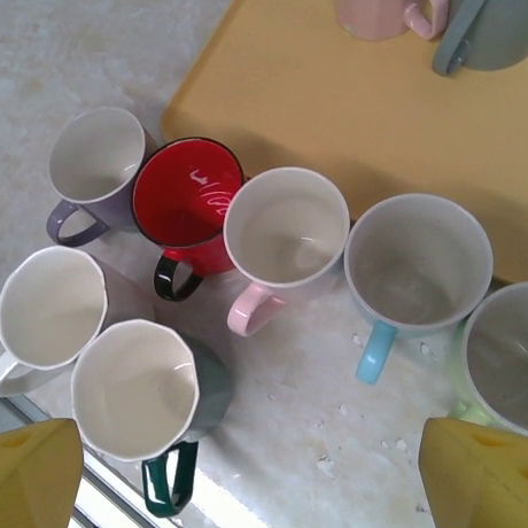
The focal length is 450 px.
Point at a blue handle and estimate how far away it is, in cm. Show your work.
Position in the image: (377, 352)
Opposite edges: (365, 381), (387, 325)
Size in the image = sqrt((387 - 365)^2 + (381 - 325)^2) = 60 px
Real size: about 3.6 cm
Depth = focal length * real size / size in the image = 450 * 3.6 / 60 = 27.0 cm
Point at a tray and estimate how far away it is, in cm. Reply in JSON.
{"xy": [340, 105], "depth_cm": 41.4}
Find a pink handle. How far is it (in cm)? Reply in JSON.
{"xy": [250, 310], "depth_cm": 29.0}
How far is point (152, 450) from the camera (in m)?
0.263
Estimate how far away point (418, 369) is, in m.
0.340
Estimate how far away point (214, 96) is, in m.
0.447
